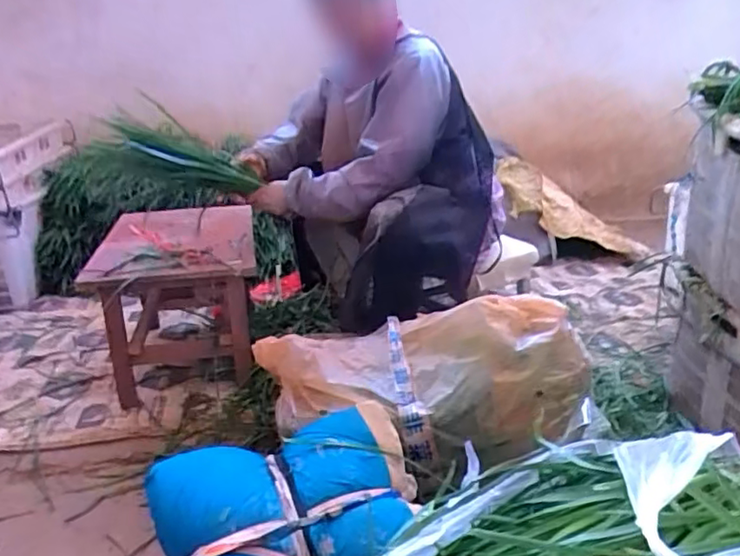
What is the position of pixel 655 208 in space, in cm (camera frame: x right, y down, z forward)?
(90.5, -21.9, 194.0)

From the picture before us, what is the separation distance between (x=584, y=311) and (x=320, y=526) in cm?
122.4

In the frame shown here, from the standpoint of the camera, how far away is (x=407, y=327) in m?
1.15

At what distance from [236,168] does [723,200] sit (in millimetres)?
947

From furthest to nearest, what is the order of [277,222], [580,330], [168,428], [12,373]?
[277,222] → [580,330] → [12,373] → [168,428]

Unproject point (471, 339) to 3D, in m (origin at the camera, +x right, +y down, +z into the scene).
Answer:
(0.174, 0.106, 1.055)

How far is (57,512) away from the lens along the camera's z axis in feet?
3.81

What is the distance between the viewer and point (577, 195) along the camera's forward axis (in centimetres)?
241.7

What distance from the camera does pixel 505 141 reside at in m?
2.17

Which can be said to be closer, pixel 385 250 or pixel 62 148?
pixel 385 250

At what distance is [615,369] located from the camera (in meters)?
1.48

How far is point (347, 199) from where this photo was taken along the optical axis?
53.26 inches

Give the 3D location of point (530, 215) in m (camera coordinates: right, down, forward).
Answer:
(0.536, -0.208, 2.046)

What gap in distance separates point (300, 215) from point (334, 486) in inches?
28.19

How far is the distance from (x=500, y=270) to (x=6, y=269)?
1363mm

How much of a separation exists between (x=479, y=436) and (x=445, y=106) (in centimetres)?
68.9

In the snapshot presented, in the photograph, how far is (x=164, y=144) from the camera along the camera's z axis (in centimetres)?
124.2

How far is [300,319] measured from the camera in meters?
1.48

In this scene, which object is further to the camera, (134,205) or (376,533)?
(134,205)

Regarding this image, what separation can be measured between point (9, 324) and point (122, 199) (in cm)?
45.9

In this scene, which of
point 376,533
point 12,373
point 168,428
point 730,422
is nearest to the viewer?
point 376,533

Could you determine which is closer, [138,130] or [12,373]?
[138,130]

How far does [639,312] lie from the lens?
170.4 centimetres
